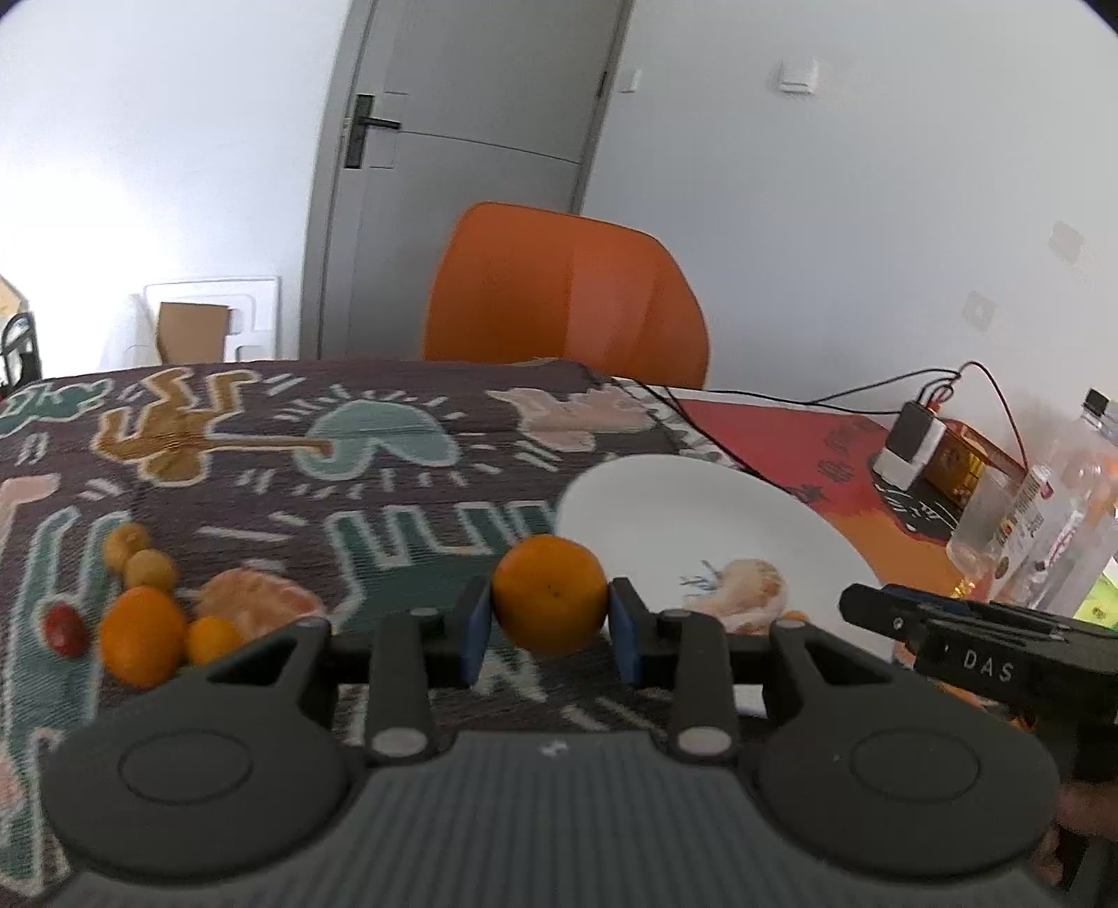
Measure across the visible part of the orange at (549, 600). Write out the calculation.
Physical size ≈ 3.1 cm
Opposite edges: (549, 536), (549, 654)
Apparent size = 654 - 536 = 118 px
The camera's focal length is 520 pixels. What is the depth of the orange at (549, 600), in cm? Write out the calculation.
Depth = focal length · physical size / apparent size = 520 · 3.1 / 118 = 13.7 cm
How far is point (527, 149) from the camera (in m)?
1.477
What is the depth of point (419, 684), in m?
0.074
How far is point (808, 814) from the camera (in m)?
0.043
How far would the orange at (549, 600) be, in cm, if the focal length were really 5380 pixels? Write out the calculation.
Depth = focal length · physical size / apparent size = 5380 · 3.1 / 118 = 141.3 cm
